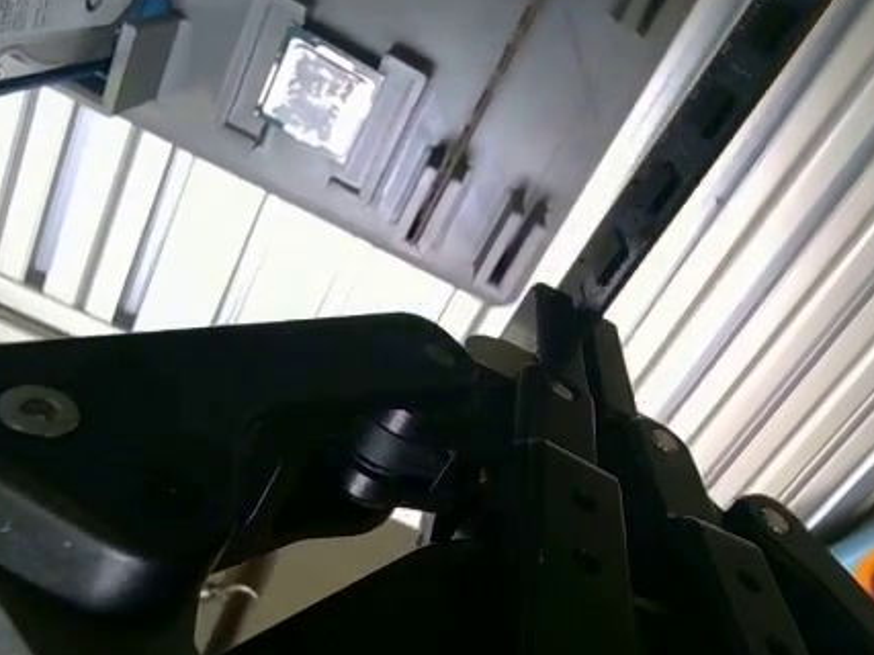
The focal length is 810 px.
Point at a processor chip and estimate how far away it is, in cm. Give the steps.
Pixel: (320, 93)
Endpoints: (272, 70), (364, 118)
Apparent span = sqrt((364 - 272)^2 + (118 - 70)^2) = 104 px
True span ≈ 3.6 cm
Depth = focal length * true span / apparent span = 810 * 3.6 / 104 = 28.0 cm
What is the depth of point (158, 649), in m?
0.07
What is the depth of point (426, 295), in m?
0.35
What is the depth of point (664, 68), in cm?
30.5
